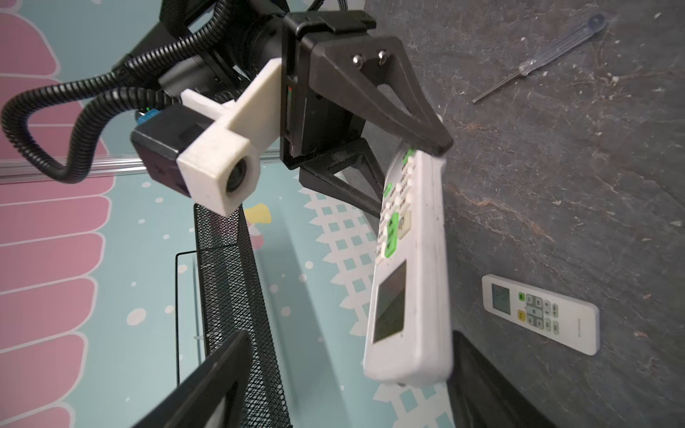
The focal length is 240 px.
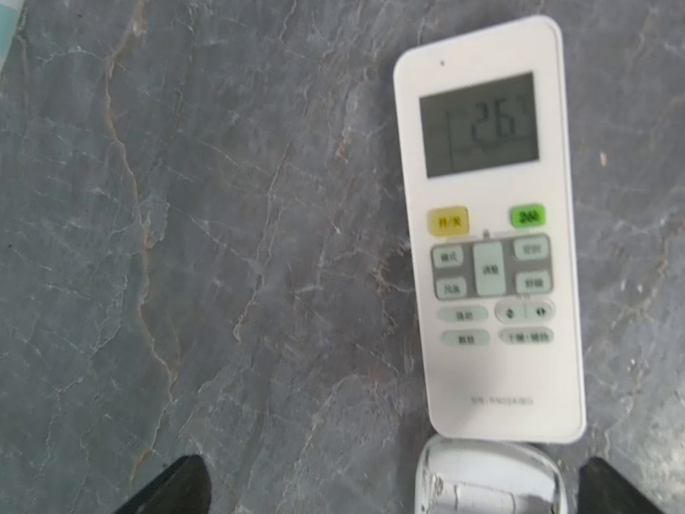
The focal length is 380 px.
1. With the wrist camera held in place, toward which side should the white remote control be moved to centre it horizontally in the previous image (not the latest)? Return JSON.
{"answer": "left"}
